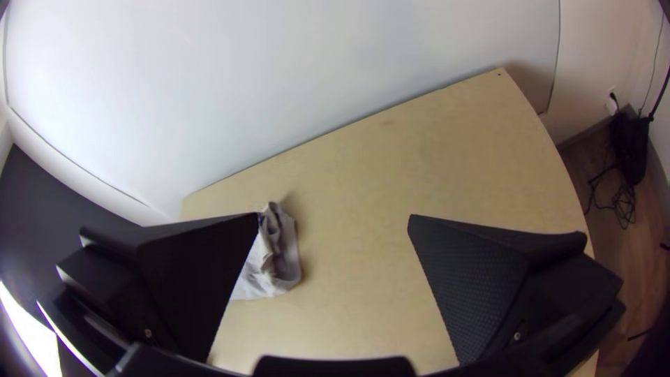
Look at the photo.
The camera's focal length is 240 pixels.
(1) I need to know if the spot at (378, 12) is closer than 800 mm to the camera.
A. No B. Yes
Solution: B
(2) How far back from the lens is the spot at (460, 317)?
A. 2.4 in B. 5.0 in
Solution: A
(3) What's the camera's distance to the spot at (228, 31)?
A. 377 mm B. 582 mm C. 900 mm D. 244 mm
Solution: A
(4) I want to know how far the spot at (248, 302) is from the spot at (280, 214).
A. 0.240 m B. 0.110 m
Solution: A
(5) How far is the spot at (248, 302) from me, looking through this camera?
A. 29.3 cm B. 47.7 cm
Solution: B
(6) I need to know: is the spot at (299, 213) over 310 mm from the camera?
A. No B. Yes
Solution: B
